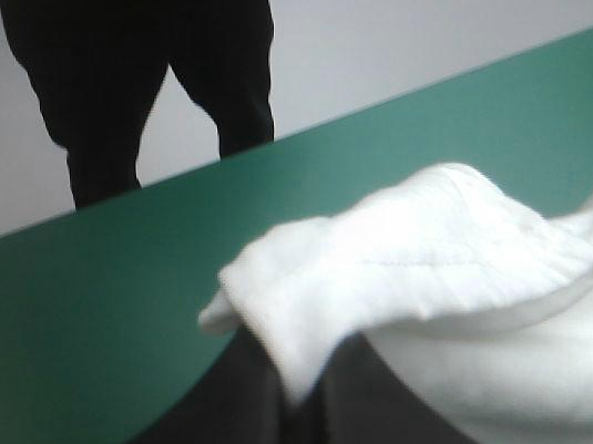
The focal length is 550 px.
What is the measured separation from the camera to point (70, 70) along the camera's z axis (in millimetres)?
809

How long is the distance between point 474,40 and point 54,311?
6.453 feet

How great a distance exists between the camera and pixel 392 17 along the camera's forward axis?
2.198m

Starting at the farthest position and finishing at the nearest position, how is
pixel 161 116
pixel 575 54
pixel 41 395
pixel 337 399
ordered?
pixel 161 116 > pixel 575 54 > pixel 41 395 > pixel 337 399

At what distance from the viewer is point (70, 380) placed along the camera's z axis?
0.523m

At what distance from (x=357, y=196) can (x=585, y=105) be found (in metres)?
0.352

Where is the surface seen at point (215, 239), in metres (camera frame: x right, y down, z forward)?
(-0.090, 0.020, 0.615)

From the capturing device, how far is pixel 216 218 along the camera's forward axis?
24.89 inches

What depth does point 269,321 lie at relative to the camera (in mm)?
98

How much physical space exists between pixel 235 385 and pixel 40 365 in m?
0.521

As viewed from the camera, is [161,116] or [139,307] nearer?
[139,307]

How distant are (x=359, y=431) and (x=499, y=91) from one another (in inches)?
30.24

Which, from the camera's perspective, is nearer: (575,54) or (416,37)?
(575,54)

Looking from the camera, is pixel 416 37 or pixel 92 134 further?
pixel 416 37

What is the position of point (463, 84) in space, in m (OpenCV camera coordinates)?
(0.237, -0.195, 0.766)

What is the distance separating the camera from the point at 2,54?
2154 mm

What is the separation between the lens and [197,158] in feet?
5.809

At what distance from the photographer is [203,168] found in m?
0.678

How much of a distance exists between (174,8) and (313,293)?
0.756 meters

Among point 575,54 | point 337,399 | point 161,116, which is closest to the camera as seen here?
point 337,399

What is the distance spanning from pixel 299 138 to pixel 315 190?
0.090 metres

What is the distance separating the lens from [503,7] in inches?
87.63

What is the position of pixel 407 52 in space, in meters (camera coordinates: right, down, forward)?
(0.425, -0.651, 2.061)
